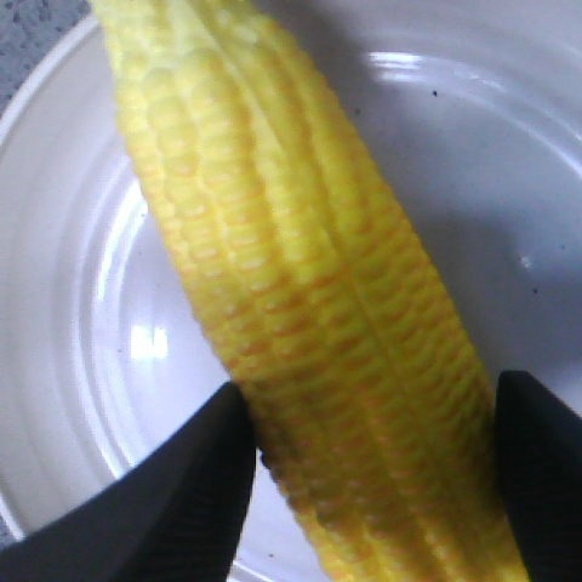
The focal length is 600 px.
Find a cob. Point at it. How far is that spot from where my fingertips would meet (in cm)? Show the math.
Where the fingertips would meet: pixel (378, 414), depth ≈ 12.0 cm
Cob: pixel (324, 309), depth ≈ 10.2 cm
Ahead = object depth − fingertip depth = 10.2 − 12.0 = -1.8 cm
Right of the fingertips ≈ -0.9 cm
Down from the fingertips ≈ -2.2 cm
Total distance = √(ahead² + right² + down²) = √((-1.8)² + (-0.9)² + (-2.2)²) = 3.0 cm
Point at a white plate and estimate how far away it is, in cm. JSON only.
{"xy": [575, 150], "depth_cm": 13.9}
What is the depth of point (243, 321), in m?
0.104
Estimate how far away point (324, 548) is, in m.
0.115
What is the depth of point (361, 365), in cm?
10.4
